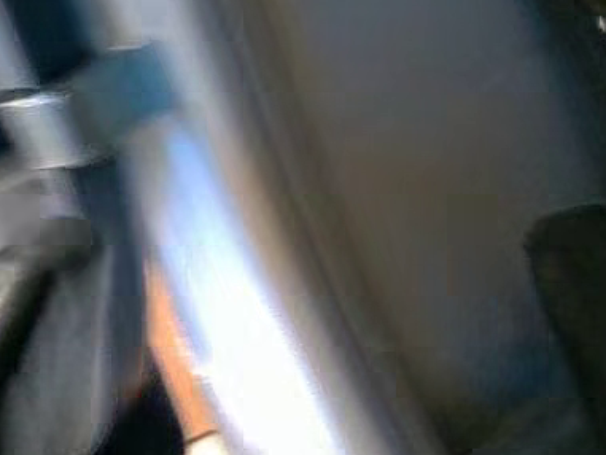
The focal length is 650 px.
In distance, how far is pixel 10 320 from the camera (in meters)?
0.062

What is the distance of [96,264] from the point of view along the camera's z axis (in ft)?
0.293

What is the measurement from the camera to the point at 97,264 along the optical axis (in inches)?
3.59

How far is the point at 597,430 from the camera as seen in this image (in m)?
0.086

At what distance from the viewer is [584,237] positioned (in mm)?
90

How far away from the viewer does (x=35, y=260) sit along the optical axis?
0.240 feet

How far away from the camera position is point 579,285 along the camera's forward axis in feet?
0.293
